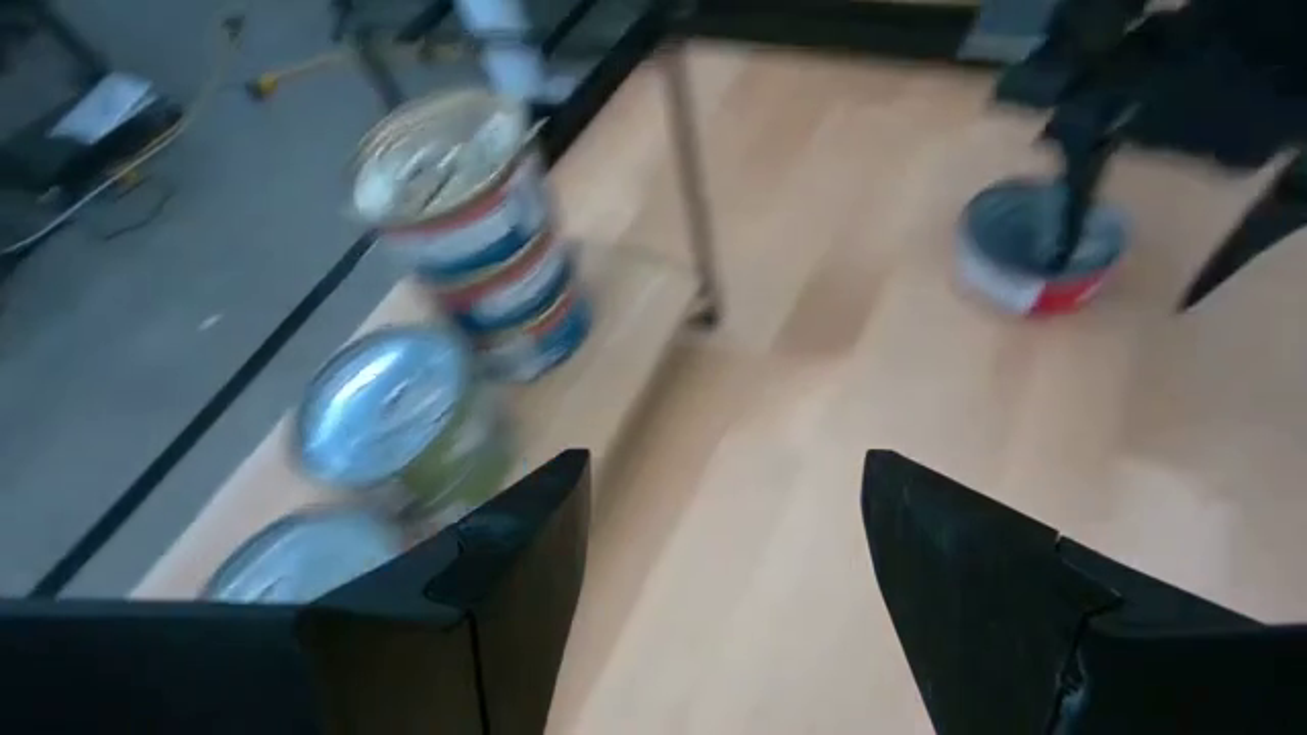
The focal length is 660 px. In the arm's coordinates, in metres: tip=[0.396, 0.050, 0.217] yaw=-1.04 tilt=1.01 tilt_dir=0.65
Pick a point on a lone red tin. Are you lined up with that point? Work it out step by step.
Lone red tin: at (1032, 276)
Going straight down, the gripper lands at: (777, 726)
Gap right in the image ~ 0.165 m
Gap up in the image ~ 0.214 m
Image right, in the arm's axes = (cos(yaw), sin(yaw)) = (cos(-1.04), sin(-1.04)) = (0.506, -0.862)
Image up, in the arm's axes = (-sin(yaw), cos(yaw)) = (0.862, 0.506)
Move = gap right * image right + gap up * image up = 0.165 * (0.506, -0.862) + 0.214 * (0.862, 0.506) = (0.268, -0.034) m
Goal = tip + move = (0.396, 0.050) + (0.268, -0.034) = (0.664, 0.016) m
Distance to move = sqrt(0.268**2 + (-0.034)**2) = 0.270 m
Lined up (within 0.02 m)? 0.270 >= 0.02, so no
